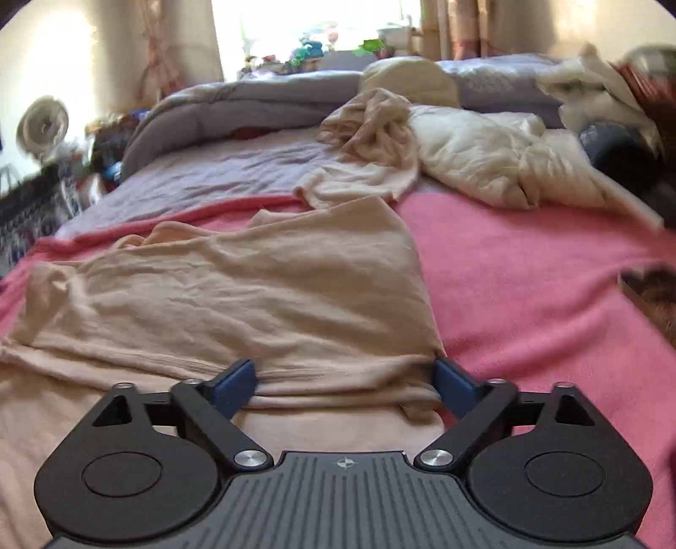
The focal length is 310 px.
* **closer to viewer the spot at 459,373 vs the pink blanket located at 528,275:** spot at 459,373
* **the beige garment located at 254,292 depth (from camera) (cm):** 18.2
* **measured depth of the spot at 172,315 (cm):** 17.3
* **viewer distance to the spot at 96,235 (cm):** 31.7
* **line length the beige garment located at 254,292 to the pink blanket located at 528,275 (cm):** 18.9
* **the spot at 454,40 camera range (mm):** 1429
